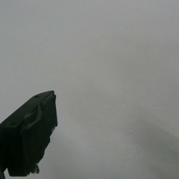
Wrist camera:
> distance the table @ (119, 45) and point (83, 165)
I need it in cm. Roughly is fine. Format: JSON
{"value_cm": 13}
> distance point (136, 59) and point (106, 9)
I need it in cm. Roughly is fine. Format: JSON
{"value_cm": 10}
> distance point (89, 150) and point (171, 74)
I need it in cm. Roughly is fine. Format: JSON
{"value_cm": 11}
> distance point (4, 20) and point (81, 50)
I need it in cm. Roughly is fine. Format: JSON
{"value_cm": 16}
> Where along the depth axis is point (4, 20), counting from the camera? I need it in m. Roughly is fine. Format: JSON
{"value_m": 0.28}
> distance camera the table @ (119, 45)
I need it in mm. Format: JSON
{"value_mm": 190}
